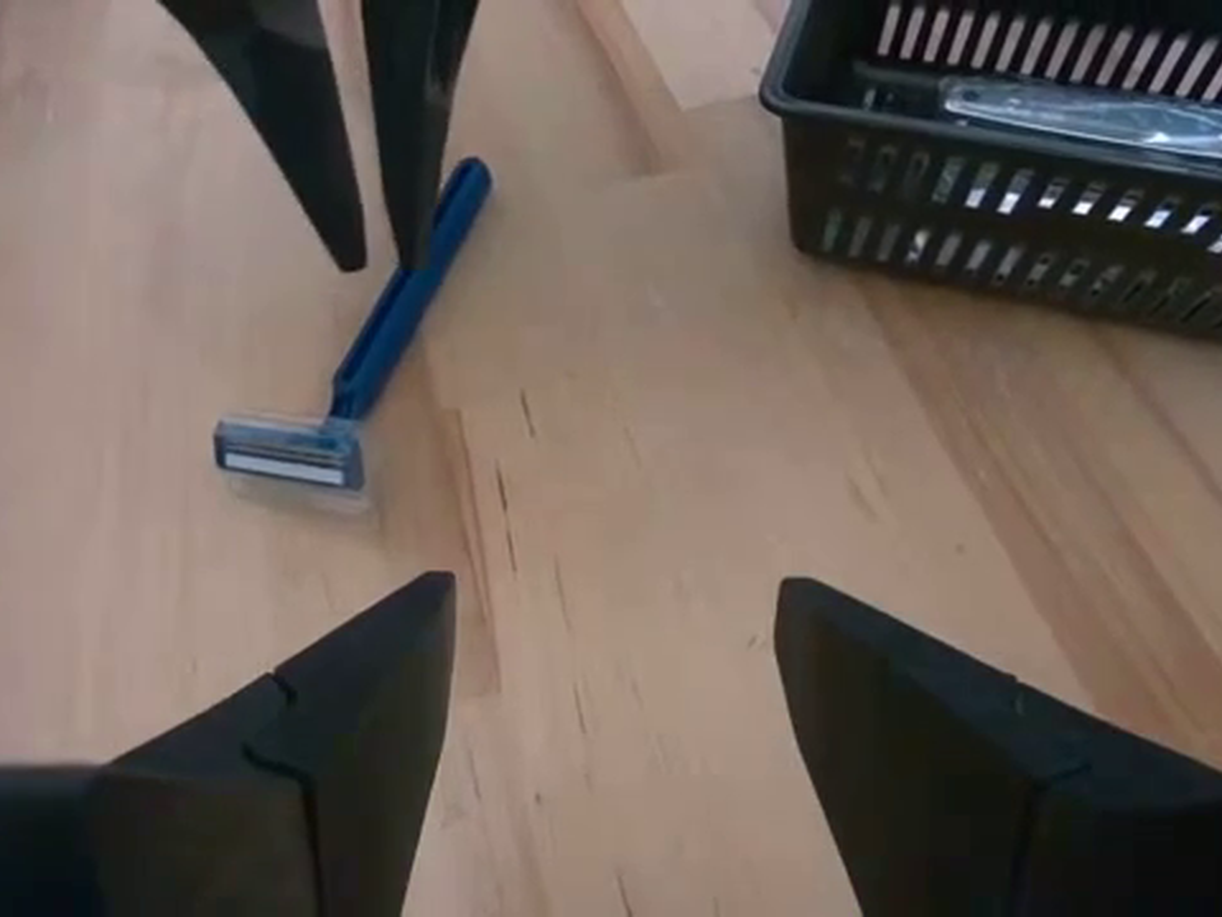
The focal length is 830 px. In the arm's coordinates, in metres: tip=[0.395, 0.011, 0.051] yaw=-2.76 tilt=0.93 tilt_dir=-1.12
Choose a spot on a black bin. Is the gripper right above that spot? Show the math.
Black bin: pixel (1073, 154)
Going straight down, the gripper lands at: (640, 732)
Offset right in the image ≈ 0.090 m
Offset up in the image ≈ 0.096 m
Image right, in the arm's axes = (cos(yaw), sin(yaw)) = (cos(-2.76), sin(-2.76)) = (-0.928, -0.372)
Image up, in the arm's axes = (-sin(yaw), cos(yaw)) = (0.372, -0.928)
Move = offset right × image right + offset up × image up = 0.090 × (-0.928, -0.372) + 0.096 × (0.372, -0.928) = (-0.048, -0.123) m
Target = tip + move = (0.395, 0.011) + (-0.048, -0.123) = (0.347, -0.112) m
Distance to move = √((-0.048)² + (-0.123)²) = 0.132 m
Lined up (within 0.02 m)? 0.132 ≥ 0.02, so no
